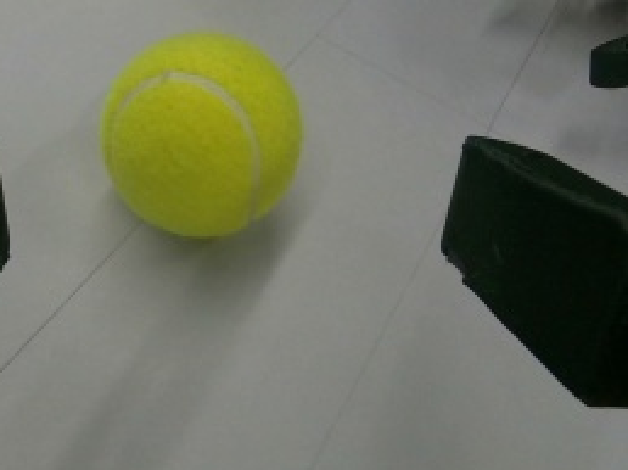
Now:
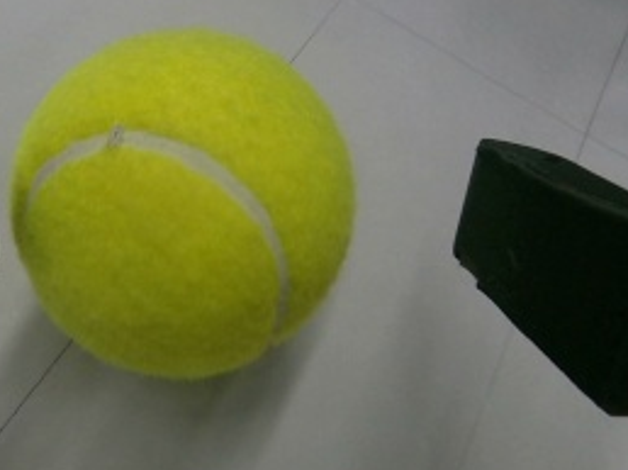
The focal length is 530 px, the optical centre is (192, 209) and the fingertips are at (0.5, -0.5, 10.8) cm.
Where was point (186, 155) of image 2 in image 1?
[204, 83]
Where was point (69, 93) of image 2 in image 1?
[137, 61]
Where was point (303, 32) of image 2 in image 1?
[284, 59]
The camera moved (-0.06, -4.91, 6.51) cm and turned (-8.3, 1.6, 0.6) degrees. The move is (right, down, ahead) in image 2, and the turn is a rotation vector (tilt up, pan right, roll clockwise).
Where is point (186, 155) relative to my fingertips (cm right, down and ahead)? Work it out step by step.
In image 1: (204, 83)
Lens distortion: small
Corrected for the turn = (204, 83) rotated by (8.3, -1.6, -0.6) degrees = (188, -2)
Disparity in y = -2 - 155 = -157 px
Pixels from centre = -2 - 209 = -211 px
Depth = (focal length · move down - pixels from centre · move ahead) / disparity = (530 · (-4.91) - (-211) · 6.51) / (-157) = (-2602.3 - (-1373.61)) / (-157) = -1228.69 / (-157) = 7.8 cm
Right of the camera = (x - centre x) · depth / focal length = (186 - 192) · 7.8 / 530 = -0.1 cm
Down from the camera = (y - centre y) · depth / focal length = (155 - 209) · 7.8 / 530 = -0.8 cm
From the fingertips = (right, down, depth) - fingertips = (-0.1, -0.8, 7.8) - (0.5, -0.5, 10.8) = (-0.6, -0.3, -3.0) cm
Between the fingers? maybe
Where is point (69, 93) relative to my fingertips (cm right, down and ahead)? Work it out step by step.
In image 1: (137, 61)
Lens distortion: small
Corrected for the turn = (137, 61) rotated by (8.3, -1.6, -0.6) degrees = (117, -26)
Disparity in y = -26 - 93 = -119 px
Pixels from centre = -26 - 209 = -235 px
Depth = (focal length · move down - pixels from centre · move ahead) / disparity = (530 · (-4.91) - (-235) · 6.51) / (-119) = (-2602.3 - (-1529.85)) / (-119) = -1072.45 / (-119) = 9.0 cm
Right of the camera = (x - centre x) · depth / focal length = (69 - 192) · 9.0 / 530 = -2.1 cm
Down from the camera = (y - centre y) · depth / focal length = (93 - 209) · 9.0 / 530 = -2.0 cm
From the fingertips = (right, down, depth) - fingertips = (-2.1, -2.0, 9.0) - (0.5, -0.5, 10.8) = (-2.6, -1.5, -1.8) cm
Between the fingers? no
